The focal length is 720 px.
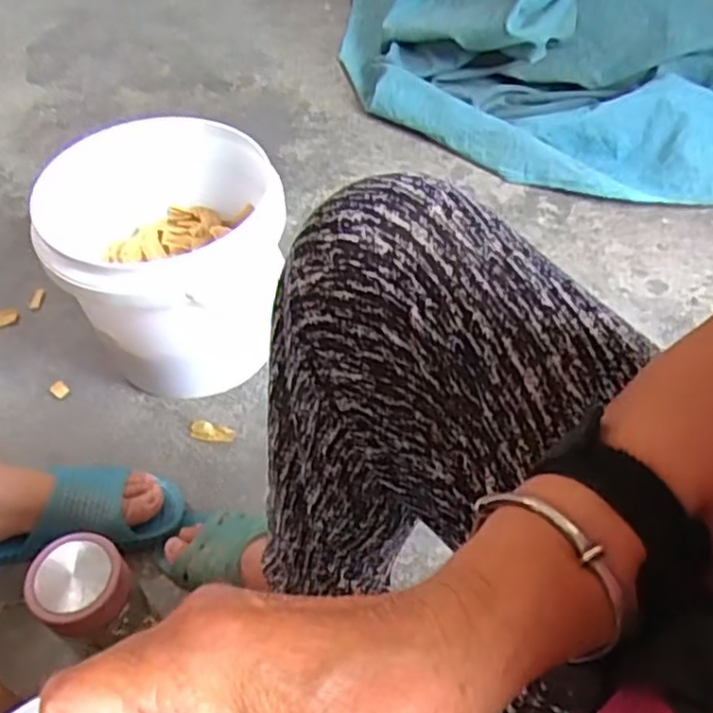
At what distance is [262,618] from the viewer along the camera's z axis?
19.8 cm

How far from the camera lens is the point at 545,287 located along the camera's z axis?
358mm

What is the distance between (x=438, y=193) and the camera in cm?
36.4

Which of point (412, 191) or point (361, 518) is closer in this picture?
point (412, 191)

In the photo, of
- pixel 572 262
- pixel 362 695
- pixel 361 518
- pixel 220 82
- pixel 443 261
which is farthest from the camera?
pixel 220 82

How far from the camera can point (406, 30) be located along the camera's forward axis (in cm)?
119.8

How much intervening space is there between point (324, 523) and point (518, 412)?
0.703 ft

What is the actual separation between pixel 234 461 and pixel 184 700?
616 millimetres

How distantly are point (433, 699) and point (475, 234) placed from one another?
229mm

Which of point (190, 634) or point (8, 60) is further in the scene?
point (8, 60)

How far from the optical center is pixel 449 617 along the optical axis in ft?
0.683

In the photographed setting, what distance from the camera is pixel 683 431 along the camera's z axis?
0.813ft

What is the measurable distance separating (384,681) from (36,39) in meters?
1.448

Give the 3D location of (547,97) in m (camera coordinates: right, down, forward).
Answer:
(0.305, -0.415, 1.162)

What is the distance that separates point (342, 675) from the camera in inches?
7.45

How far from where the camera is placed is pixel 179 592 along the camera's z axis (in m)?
0.702

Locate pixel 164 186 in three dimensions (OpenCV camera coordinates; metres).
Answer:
(-0.232, -0.205, 0.874)

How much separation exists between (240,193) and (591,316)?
573 mm

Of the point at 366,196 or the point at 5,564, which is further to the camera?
the point at 5,564

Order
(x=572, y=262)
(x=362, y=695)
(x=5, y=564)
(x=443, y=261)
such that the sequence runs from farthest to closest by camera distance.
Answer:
(x=572, y=262) → (x=5, y=564) → (x=443, y=261) → (x=362, y=695)

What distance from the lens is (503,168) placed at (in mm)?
1098

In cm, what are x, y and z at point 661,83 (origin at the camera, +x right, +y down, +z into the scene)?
(45.2, -40.4, 107.4)

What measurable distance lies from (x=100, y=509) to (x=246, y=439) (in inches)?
6.85
